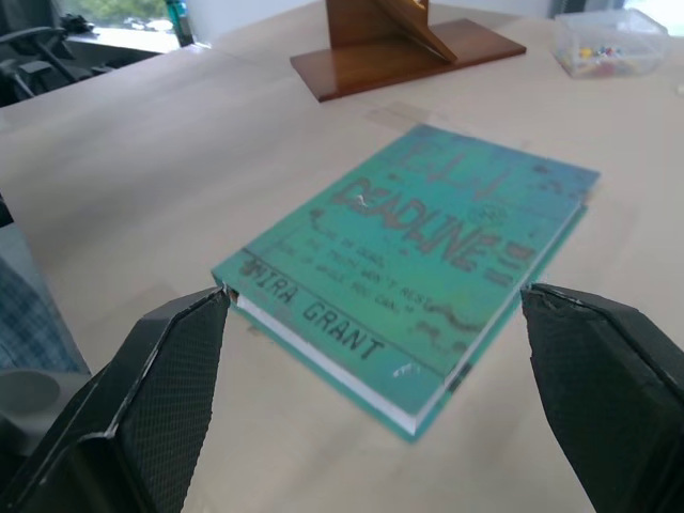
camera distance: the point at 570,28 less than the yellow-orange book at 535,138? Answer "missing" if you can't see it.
missing

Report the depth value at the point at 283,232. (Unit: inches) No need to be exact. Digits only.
11

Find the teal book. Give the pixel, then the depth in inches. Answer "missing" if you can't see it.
417,266, 10 inches

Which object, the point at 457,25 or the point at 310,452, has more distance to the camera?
point at 457,25

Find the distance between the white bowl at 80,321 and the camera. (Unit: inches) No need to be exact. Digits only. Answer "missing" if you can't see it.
missing

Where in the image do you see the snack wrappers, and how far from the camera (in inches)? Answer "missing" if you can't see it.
missing

